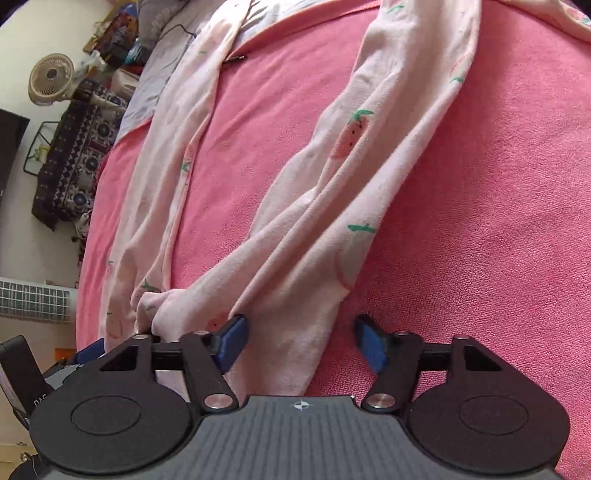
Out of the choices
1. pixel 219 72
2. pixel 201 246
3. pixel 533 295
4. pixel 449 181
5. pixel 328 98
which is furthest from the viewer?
pixel 219 72

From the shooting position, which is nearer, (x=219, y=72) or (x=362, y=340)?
(x=362, y=340)

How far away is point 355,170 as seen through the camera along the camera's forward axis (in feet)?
0.39

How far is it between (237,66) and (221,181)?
167 mm

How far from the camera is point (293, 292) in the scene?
0.12 metres

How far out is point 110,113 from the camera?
110.2 cm

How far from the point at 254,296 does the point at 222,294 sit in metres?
0.02

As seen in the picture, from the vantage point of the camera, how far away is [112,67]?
1.08 m

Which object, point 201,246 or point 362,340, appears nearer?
point 362,340

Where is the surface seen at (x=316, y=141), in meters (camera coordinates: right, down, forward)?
(0.009, -0.061, 0.142)

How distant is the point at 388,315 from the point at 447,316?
0.03 m

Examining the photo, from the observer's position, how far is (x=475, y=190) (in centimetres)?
12.7

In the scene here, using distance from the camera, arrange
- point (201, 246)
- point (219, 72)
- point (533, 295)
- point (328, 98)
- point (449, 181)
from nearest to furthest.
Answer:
point (533, 295), point (449, 181), point (328, 98), point (201, 246), point (219, 72)

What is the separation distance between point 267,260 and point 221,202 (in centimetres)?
12.2

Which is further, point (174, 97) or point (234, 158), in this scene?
point (174, 97)

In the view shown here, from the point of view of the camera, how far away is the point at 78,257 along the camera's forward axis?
1163 millimetres

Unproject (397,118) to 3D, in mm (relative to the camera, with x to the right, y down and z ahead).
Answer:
(47, -66, 118)

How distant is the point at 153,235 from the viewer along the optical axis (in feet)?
0.83

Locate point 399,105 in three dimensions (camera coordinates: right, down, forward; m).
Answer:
(0.049, -0.074, 0.117)

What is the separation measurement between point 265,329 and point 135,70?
1.85 metres

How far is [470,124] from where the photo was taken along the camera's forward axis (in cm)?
13.2

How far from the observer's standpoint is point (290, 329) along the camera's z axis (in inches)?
5.10

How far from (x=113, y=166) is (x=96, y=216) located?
99mm
